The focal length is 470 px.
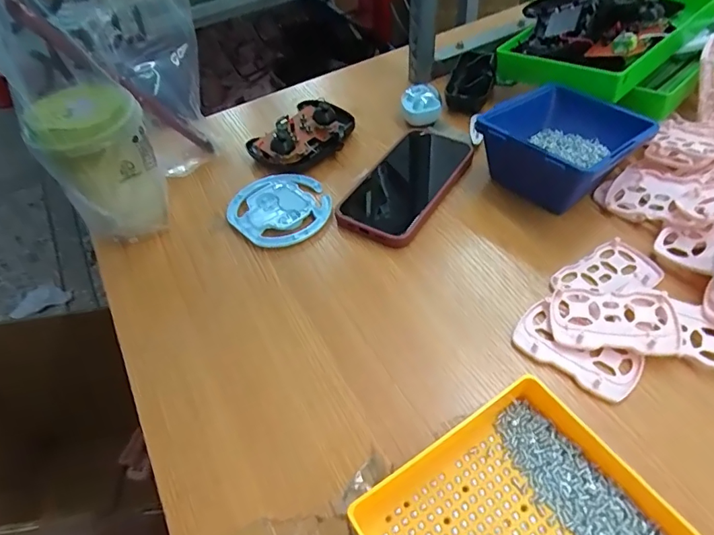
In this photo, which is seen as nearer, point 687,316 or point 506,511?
point 506,511

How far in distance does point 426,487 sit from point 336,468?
0.205 feet

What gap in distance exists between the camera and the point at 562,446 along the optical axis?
29.8cm

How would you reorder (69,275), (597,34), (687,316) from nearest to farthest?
(687,316) < (597,34) < (69,275)

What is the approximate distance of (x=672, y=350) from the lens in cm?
34.0

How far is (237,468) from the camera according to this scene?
330 millimetres

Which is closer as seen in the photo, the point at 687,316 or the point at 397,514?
the point at 397,514

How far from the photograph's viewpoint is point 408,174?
2.476ft

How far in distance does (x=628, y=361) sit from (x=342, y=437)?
218mm

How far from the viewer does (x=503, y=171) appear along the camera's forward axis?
469 millimetres

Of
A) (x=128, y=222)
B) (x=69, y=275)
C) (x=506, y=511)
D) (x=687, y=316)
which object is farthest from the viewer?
(x=69, y=275)

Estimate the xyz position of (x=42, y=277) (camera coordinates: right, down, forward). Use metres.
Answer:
(-0.975, 0.032, 1.457)

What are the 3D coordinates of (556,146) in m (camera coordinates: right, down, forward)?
(0.212, -0.128, 0.500)

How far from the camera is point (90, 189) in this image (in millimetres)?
423

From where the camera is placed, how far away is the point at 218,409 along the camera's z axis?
36.9 centimetres

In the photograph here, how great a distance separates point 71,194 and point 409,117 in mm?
365

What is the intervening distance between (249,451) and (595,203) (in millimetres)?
386

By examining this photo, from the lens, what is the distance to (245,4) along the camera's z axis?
89.1 centimetres

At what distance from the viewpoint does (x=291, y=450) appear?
1.092 ft

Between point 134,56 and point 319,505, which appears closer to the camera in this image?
point 319,505

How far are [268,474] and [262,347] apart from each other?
0.109 m

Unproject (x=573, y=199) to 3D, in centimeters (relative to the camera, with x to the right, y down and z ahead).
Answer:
(20.0, -6.2, 43.4)

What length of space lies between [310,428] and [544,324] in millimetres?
199
